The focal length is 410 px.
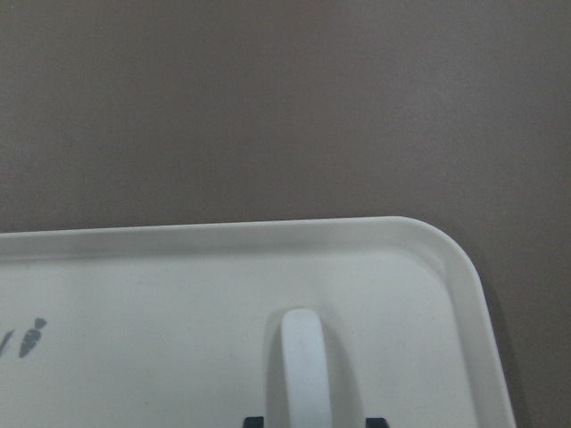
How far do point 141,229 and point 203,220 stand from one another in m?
0.030

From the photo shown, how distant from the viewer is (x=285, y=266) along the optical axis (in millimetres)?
192

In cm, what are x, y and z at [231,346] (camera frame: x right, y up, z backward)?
(-2.3, -5.6, -17.7)

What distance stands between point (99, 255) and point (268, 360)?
9.2cm

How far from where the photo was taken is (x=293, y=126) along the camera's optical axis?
22.6 centimetres

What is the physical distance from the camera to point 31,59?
0.814 feet

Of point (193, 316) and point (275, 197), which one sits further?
point (275, 197)

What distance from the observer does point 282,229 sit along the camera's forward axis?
191 millimetres

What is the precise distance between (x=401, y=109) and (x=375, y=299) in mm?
109

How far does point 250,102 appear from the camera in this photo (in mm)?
233

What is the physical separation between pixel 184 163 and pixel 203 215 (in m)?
0.032

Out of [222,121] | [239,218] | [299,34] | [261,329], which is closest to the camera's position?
[261,329]

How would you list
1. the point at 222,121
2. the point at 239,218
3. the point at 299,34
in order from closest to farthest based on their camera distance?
1. the point at 239,218
2. the point at 222,121
3. the point at 299,34

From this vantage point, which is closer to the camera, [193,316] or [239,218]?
[193,316]

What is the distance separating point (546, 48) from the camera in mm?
249

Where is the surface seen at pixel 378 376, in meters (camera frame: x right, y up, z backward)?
(0.038, -0.066, -0.172)

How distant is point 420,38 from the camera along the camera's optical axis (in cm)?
25.2

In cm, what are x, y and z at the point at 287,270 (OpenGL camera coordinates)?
(0.1, -2.5, -19.1)

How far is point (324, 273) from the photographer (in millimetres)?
190

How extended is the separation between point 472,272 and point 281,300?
8.3 centimetres

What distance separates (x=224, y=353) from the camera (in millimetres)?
176

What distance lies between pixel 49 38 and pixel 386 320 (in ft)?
0.841

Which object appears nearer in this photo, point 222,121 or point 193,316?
point 193,316
